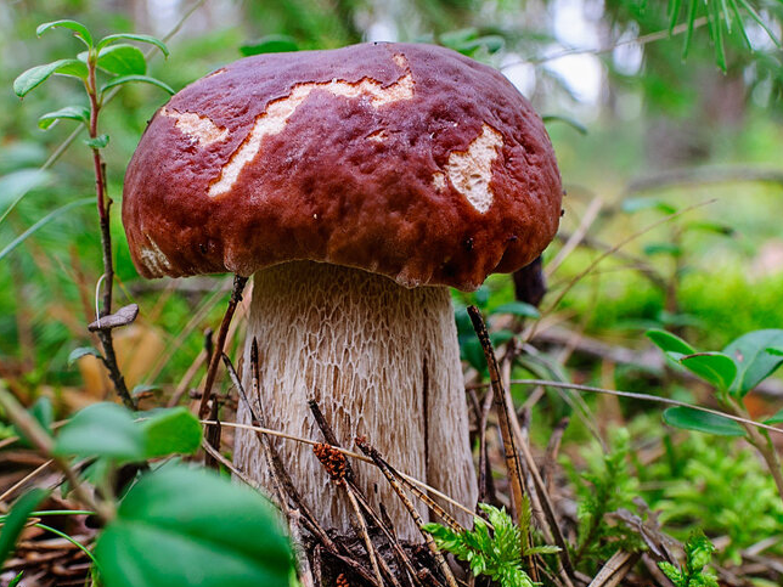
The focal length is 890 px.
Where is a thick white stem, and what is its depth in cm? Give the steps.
Position in the image: (359, 387)
Endpoints: (280, 267), (455, 518)
Apparent size = sqrt((455 - 280)^2 + (518 - 267)^2) = 306 px
True size ≈ 7.4 cm
Distance = focal length * true size / apparent size = 890 * 7.4 / 306 = 21.5 cm
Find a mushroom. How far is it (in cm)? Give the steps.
Position in the image: (350, 243)
Endpoints: (319, 51), (403, 537)
Apparent size = sqrt((403 - 319)^2 + (537 - 51)^2) = 493 px
True size ≈ 10.4 cm
Distance = focal length * true size / apparent size = 890 * 10.4 / 493 = 18.8 cm
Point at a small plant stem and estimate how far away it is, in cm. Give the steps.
Position in the image: (103, 236)
Endpoints: (91, 52), (124, 402)
Apparent size = sqrt((124 - 91)^2 + (402 - 52)^2) = 352 px
True size ≈ 7.9 cm
Distance = focal length * true size / apparent size = 890 * 7.9 / 352 = 20.0 cm
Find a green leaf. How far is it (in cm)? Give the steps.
Position in the image: (193, 549)
Endpoints: (96, 545), (293, 556)
Apparent size = sqrt((293 - 96)^2 + (556 - 545)^2) = 197 px
True size ≈ 2.5 cm
Distance = focal length * true size / apparent size = 890 * 2.5 / 197 = 11.3 cm
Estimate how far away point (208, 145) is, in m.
0.186
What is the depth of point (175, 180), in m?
0.186
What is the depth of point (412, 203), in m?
0.177
